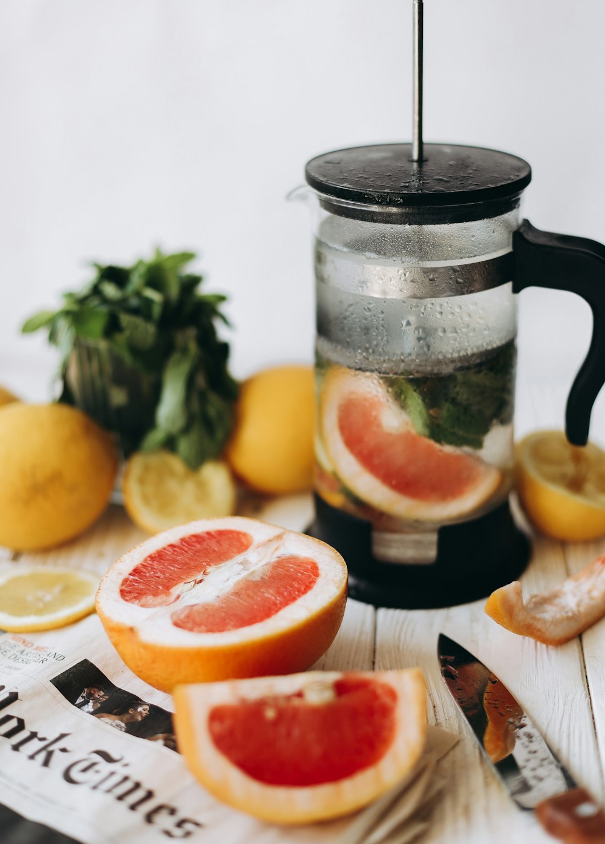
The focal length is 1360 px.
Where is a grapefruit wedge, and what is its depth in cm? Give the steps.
Position in the image: (302, 739)
Endpoints: (181, 749), (425, 731)
Apparent size = sqrt((425 - 181)^2 + (749 - 731)^2) = 245 px
Physical size ≈ 9.4 cm
Depth = focal length * physical size / apparent size = 1360 * 9.4 / 245 = 52.2 cm
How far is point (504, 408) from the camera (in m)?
0.646
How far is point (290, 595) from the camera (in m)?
0.577
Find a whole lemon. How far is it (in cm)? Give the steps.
Position in the image: (274, 429)
Endpoints: (269, 492), (282, 367)
Apparent size = sqrt((282 - 269)^2 + (492 - 367)^2) = 126 px
Physical size ≈ 6.8 cm
Depth = focal length * physical size / apparent size = 1360 * 6.8 / 126 = 73.4 cm
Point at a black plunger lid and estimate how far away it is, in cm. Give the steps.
Position in the image: (418, 184)
Endpoints: (307, 181), (528, 183)
Apparent size = sqrt((528 - 307)^2 + (183 - 181)^2) = 221 px
Physical size ≈ 9.7 cm
Depth = focal length * physical size / apparent size = 1360 * 9.7 / 221 = 59.7 cm
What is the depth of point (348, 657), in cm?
62.0
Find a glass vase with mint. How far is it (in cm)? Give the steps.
Position in the image: (147, 356)
Endpoints: (93, 265), (214, 457)
Apparent size = sqrt((214 - 93)^2 + (457 - 265)^2) = 227 px
Physical size ≈ 12.2 cm
Depth = focal length * physical size / apparent size = 1360 * 12.2 / 227 = 73.1 cm
